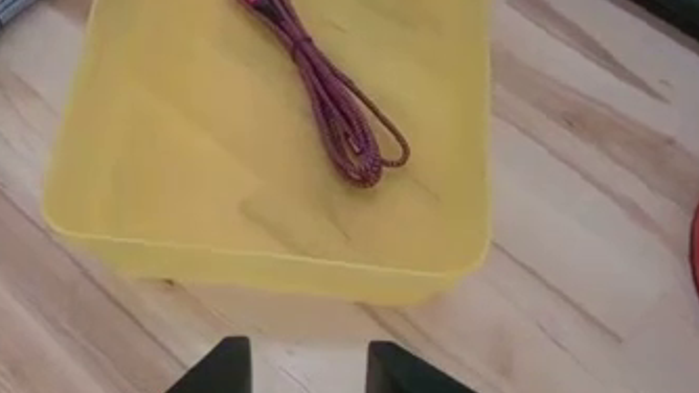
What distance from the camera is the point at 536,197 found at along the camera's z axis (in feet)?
1.208

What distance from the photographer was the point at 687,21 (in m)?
0.419

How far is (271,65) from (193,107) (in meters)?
0.050

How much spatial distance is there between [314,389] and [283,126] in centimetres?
14.2

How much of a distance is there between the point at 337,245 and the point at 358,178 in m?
0.036

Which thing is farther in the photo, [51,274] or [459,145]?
[459,145]

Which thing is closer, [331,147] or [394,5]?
[331,147]

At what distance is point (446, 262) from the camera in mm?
346

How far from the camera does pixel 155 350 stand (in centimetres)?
31.3

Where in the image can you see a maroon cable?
(310, 63)

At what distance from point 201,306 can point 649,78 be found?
27.3 cm

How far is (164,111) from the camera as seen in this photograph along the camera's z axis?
14.57 inches

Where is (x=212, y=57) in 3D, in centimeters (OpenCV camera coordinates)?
(-7.8, -7.8, 38.8)

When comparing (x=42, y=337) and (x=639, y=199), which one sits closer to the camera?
(x=42, y=337)

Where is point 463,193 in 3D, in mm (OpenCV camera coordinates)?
(54, -1, 350)

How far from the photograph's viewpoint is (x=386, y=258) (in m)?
0.345

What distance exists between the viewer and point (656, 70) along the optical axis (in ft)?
1.343

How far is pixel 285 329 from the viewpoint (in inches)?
12.76
